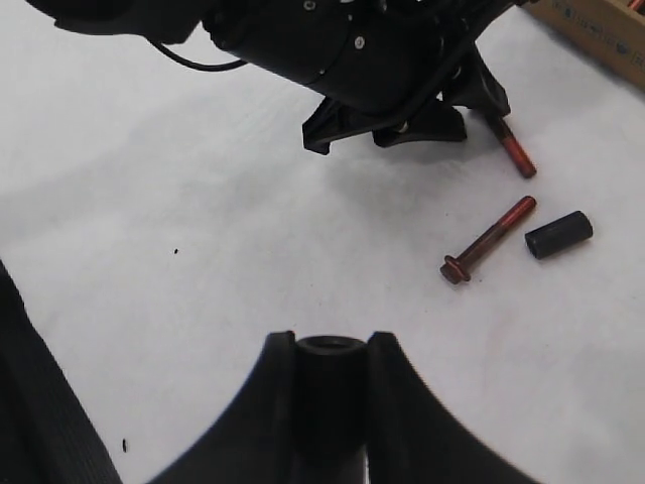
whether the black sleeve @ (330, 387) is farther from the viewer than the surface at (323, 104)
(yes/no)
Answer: No
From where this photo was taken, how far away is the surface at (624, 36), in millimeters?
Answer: Approx. 304 millimeters
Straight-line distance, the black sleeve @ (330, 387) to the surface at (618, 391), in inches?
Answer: Approx. 9.5 inches
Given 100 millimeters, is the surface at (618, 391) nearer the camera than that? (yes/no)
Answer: No
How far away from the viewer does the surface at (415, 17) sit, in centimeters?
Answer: Approx. 22.9 centimeters
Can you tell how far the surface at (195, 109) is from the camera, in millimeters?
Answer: Approx. 421 millimeters
